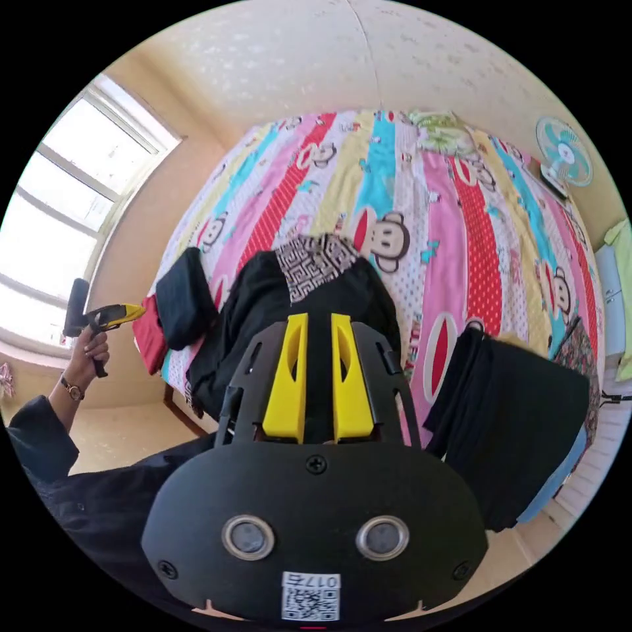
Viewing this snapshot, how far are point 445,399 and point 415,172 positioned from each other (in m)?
0.795

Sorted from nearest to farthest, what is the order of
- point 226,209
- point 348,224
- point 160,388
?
point 348,224
point 226,209
point 160,388

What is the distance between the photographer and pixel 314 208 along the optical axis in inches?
23.13

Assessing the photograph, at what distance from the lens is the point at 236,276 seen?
0.624 m

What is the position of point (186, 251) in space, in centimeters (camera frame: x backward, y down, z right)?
(-68.5, -31.2, -57.0)

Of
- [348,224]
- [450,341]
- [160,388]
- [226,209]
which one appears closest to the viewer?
[450,341]

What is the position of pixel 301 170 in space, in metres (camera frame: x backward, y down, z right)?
(-0.666, -0.676, -0.050)

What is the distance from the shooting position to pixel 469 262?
39.9cm

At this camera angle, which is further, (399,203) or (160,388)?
(160,388)

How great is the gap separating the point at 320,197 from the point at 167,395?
2181 mm

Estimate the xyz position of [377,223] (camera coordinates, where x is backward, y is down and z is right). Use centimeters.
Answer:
(-50.9, -30.4, 20.2)

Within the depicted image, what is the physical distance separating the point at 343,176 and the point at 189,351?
0.906 m

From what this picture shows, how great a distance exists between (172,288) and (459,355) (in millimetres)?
1004

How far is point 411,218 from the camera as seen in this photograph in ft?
1.585

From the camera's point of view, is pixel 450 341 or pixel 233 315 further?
pixel 233 315

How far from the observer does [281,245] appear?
0.591 metres

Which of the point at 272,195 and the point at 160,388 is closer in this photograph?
the point at 272,195

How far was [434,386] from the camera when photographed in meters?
0.378

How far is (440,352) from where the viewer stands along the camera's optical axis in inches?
15.42

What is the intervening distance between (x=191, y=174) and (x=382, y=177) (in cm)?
160.3

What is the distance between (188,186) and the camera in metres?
1.122

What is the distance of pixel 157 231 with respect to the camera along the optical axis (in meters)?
1.053

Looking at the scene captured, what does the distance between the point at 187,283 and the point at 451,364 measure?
888 millimetres
